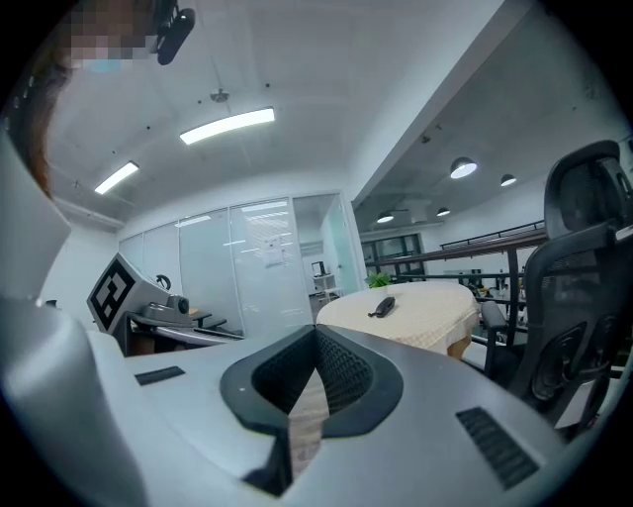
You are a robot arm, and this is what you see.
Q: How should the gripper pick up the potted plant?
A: Grip it gently by the pot rather than the leaves, and keep it upright.
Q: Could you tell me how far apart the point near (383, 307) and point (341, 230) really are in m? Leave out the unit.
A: 2.17
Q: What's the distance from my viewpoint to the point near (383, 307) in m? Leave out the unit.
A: 0.70
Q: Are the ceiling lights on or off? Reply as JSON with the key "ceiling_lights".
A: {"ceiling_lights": "on"}
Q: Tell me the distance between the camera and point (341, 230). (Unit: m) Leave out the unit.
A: 2.76
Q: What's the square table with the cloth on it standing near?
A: It's round, not square; an office chair is near it.
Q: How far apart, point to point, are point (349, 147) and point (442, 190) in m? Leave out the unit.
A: 4.94
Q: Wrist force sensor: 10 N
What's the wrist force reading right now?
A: The wrist force sensor reads 10 N.
